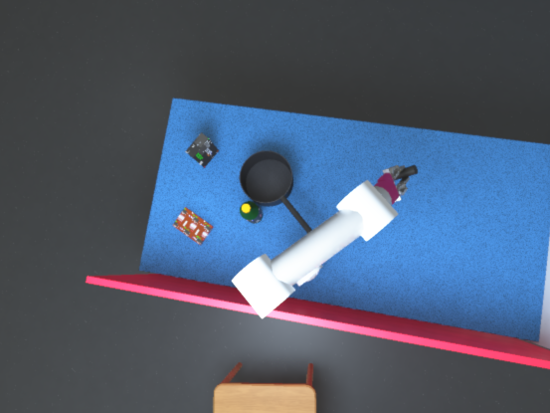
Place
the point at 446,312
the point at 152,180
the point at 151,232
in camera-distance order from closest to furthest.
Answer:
the point at 446,312
the point at 151,232
the point at 152,180

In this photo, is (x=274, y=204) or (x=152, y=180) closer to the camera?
(x=274, y=204)

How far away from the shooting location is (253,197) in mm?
1720

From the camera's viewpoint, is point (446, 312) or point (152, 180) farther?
point (152, 180)

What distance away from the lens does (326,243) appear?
1.045 m

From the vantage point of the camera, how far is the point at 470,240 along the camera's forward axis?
1617 millimetres

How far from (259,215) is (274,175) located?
0.199 metres

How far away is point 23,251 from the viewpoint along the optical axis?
251.3cm

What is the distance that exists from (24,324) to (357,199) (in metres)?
2.254

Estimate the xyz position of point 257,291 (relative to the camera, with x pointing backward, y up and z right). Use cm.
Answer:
(-100.2, -19.7, -4.2)

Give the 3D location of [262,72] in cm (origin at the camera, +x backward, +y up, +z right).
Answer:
(-251.5, 77.6, -7.5)

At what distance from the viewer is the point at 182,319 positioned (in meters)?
2.361

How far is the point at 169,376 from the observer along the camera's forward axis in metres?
2.326

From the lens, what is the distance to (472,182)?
64.78 inches

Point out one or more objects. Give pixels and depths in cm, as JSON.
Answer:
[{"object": "bottle", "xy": [251, 212], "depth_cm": 153.9}, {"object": "pot", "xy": [270, 181], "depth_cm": 172.2}, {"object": "box", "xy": [193, 226], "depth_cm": 171.2}]

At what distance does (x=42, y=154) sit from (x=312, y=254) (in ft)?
7.177

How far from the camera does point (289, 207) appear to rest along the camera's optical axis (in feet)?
5.179

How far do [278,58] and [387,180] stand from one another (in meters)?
1.548
